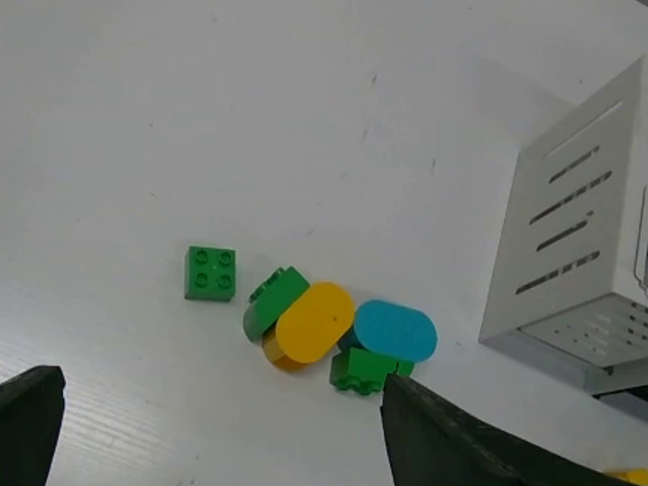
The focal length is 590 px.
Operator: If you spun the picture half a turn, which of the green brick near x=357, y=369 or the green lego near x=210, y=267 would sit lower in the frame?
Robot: The green lego.
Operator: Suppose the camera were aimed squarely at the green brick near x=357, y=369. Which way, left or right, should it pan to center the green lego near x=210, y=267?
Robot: Left.
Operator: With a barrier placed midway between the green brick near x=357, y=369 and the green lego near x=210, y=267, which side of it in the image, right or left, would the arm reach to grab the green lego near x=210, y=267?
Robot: Left.
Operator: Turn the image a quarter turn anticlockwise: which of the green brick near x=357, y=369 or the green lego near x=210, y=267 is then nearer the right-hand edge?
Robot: The green brick.
